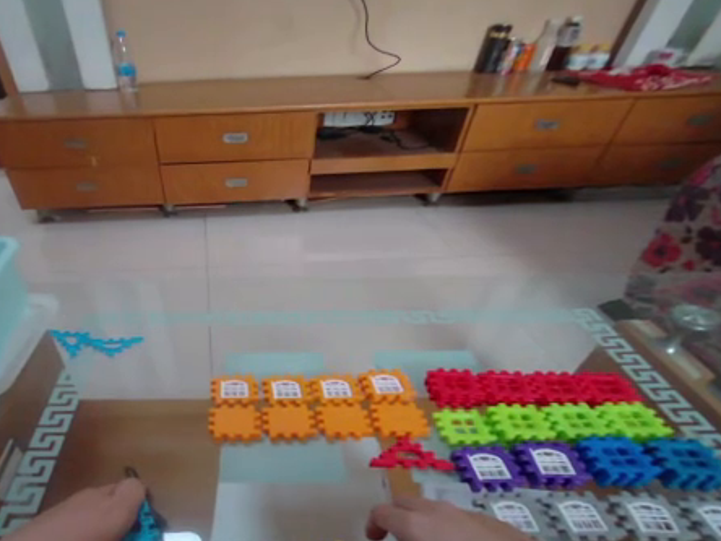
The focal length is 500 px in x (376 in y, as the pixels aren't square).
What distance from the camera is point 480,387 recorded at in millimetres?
566

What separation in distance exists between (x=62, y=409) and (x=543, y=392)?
52.5cm

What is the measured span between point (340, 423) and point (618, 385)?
308 millimetres

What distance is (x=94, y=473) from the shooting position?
2.314ft

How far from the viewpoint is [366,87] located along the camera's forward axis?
7.061ft

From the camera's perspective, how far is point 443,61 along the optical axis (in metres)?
2.17

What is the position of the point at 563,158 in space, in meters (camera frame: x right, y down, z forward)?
(0.640, -0.462, 2.048)

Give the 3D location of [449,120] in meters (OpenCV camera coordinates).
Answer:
(0.260, -0.635, 1.962)

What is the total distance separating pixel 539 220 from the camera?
221.0cm

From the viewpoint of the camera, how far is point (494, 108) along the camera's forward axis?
1.86 m

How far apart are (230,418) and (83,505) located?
0.20 metres

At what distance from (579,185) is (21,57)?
206.2cm

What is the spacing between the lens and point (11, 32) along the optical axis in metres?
1.58

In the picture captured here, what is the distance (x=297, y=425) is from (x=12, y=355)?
379 mm

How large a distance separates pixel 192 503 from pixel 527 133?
1.74m

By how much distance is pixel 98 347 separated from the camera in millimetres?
572

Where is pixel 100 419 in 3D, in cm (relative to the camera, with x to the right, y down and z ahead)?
(-48.3, 37.0, 81.7)

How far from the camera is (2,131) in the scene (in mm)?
1455
